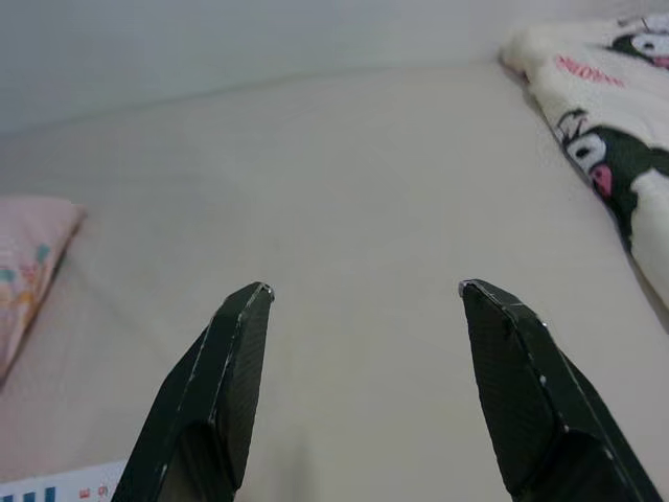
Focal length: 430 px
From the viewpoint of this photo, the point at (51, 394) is 44 cm away.
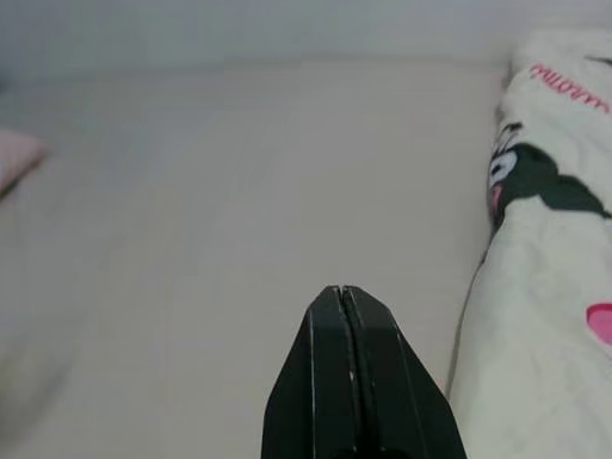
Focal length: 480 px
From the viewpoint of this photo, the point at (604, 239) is 47 cm away.
